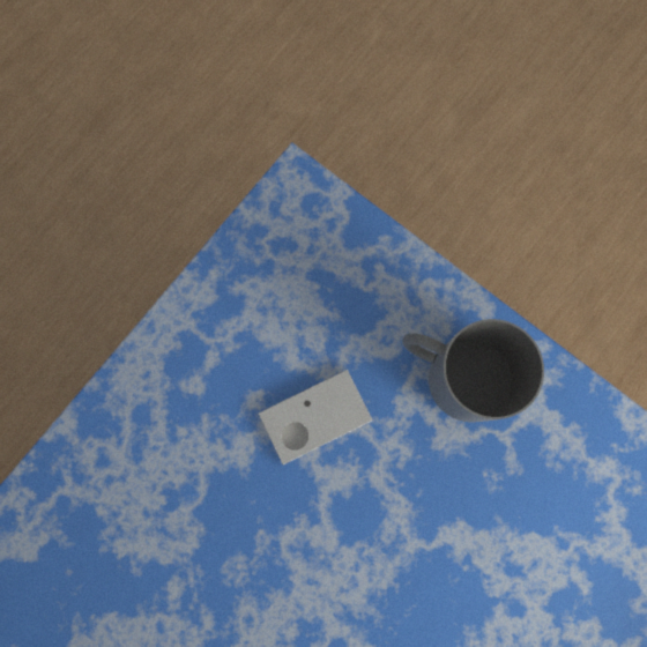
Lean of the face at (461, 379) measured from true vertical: 90 deg
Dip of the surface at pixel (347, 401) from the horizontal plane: 0 deg
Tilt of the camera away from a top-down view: 10 deg
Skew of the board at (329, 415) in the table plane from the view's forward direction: 65 deg
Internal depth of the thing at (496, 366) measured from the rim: 10 centimeters
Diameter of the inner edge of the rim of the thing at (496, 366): 8 centimeters
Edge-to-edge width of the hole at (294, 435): 3 centimeters
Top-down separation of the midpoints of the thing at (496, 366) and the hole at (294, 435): 18 centimeters
